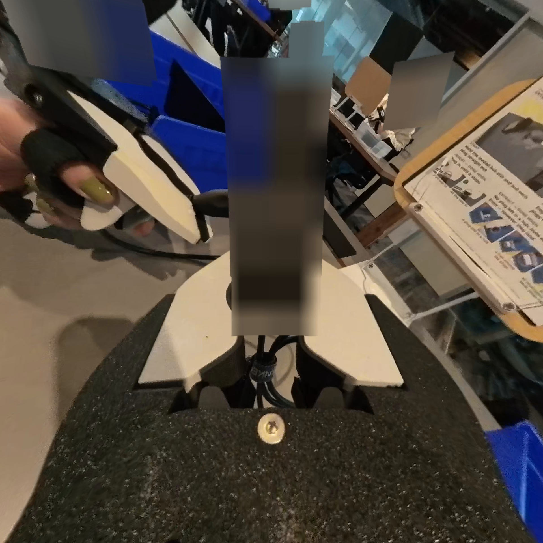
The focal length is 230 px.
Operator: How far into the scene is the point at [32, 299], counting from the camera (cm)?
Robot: Around 16.2 cm.
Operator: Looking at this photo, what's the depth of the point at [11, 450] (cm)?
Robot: Around 12.3 cm.
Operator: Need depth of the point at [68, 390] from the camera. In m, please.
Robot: Around 0.147 m.
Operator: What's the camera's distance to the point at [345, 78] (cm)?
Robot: Around 377.2 cm.
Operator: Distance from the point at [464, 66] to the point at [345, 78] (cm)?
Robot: Around 164.9 cm.
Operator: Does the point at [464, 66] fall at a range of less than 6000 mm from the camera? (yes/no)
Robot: Yes.
